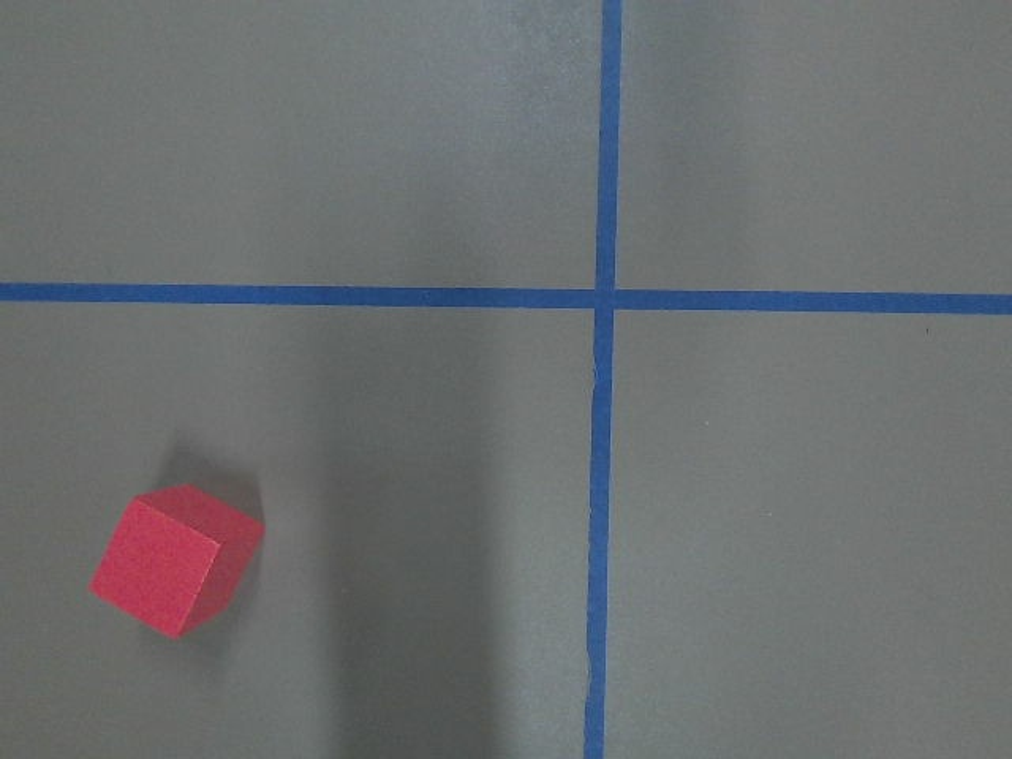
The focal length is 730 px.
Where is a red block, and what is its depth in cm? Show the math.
Location: (181, 549)
Edges: (143, 621), (208, 496)
Apparent size = √((208 - 143)² + (621 - 496)²) = 141 px
Real size ≈ 6.7 cm
Depth = focal length · real size / apparent size = 730 · 6.7 / 141 = 34.7 cm
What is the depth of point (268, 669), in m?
0.388
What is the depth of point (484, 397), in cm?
38.1
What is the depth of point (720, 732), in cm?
37.2
